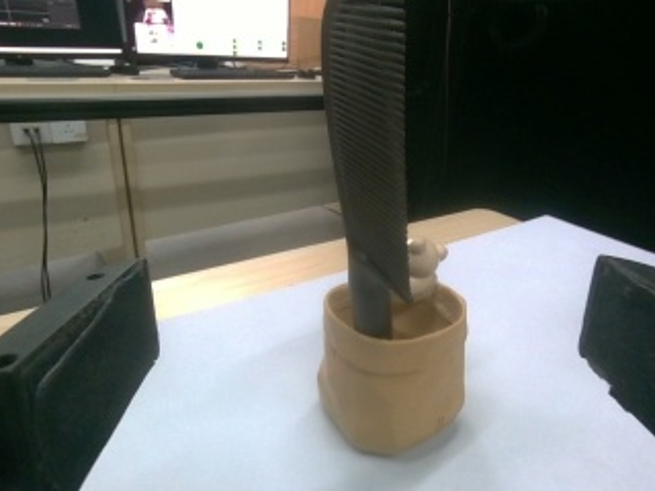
Query: Find the depth of the surface at x=459, y=269. I need it in cm.
Result: approx. 44.4 centimetres
Query: How far into the scene is the surface at x=211, y=48, counting from the camera in cm?
Result: approx. 157.7 centimetres
Query: Between the surface at x=201, y=195 and the surface at x=127, y=418, which is further from where the shot was taken?
Result: the surface at x=201, y=195
Query: please estimate depth for the surface at x=473, y=205
I need it in cm.
Result: approx. 142.5 centimetres
Query: How far is the surface at x=613, y=119 from where the picture was taken in cm?
Result: approx. 101.0 centimetres
Query: Looking at this photo, what's the depth of the surface at x=608, y=176 in cm?
Result: approx. 103.8 centimetres
